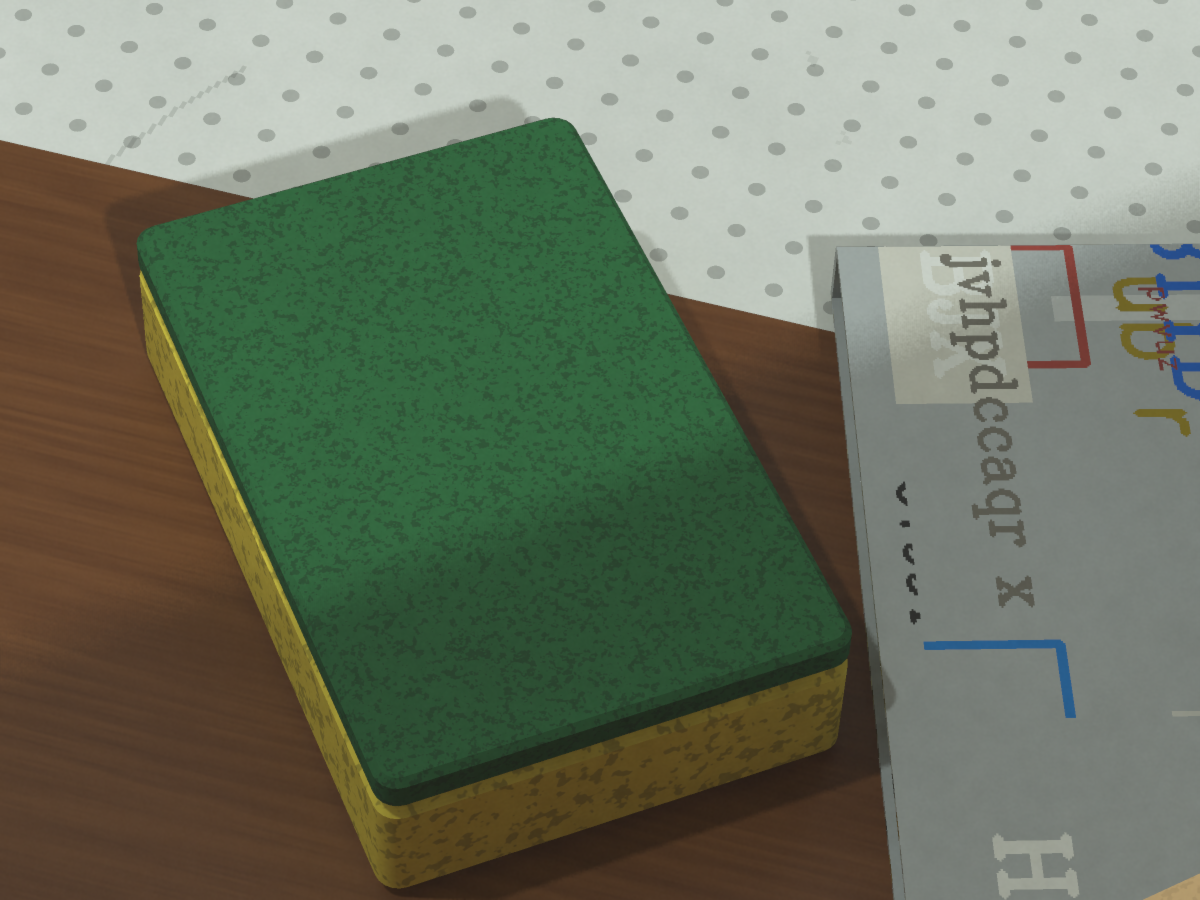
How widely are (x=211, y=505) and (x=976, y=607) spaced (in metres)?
0.111

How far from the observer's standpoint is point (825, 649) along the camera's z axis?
50.6 centimetres

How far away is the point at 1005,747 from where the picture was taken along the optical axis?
0.515 meters

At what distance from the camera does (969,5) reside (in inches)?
24.48

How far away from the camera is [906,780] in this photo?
511 millimetres

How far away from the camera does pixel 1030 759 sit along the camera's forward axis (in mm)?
514

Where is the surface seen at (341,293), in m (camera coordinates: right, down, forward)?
(-0.037, -0.022, 0.542)

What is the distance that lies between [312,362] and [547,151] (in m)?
0.053

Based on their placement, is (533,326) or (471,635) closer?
(471,635)

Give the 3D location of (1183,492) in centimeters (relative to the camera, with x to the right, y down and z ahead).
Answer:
(8.3, 0.6, 54.4)

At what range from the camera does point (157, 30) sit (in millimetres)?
612

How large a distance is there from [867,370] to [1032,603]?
0.047m

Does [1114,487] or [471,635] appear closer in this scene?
[471,635]

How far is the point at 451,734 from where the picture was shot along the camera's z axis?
0.495m

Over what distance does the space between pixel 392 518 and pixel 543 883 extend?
0.174 ft

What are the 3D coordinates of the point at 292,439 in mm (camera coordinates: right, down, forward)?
(-42, -1, 525)

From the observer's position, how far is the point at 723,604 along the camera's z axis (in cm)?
51.0

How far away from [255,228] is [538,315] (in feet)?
0.143

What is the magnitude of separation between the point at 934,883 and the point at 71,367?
15.5 cm

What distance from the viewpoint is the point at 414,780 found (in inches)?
19.34

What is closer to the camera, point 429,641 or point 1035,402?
point 429,641
